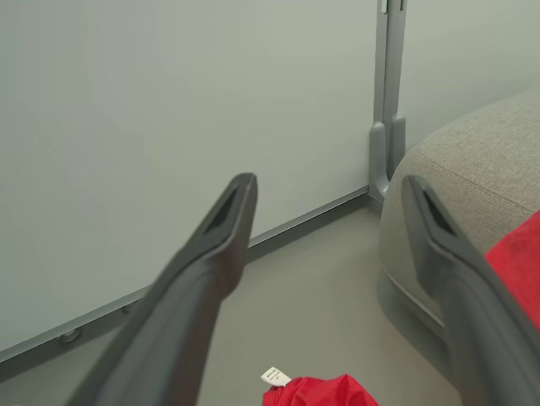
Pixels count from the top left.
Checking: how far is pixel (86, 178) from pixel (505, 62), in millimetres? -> 1027 millimetres
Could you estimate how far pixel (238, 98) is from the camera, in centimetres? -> 58.7 centimetres
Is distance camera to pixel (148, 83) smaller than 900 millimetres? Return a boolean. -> true
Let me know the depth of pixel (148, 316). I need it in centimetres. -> 7.0 centimetres
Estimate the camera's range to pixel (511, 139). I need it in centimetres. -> 42.5 centimetres
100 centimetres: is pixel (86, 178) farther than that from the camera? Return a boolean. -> false
